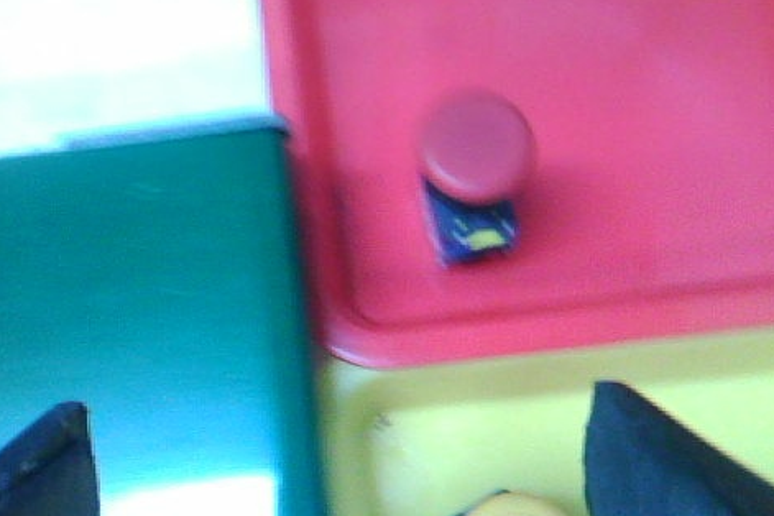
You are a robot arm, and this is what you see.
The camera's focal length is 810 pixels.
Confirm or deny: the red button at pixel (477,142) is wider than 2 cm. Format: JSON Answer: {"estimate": true}
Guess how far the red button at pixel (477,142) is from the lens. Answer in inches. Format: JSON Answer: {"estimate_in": 10.5}
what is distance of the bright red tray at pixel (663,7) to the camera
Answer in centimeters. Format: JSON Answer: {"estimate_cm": 36.7}
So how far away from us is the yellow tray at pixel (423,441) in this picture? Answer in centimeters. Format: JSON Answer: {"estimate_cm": 31.6}
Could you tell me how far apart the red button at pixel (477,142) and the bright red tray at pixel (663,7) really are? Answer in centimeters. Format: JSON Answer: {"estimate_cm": 16.0}
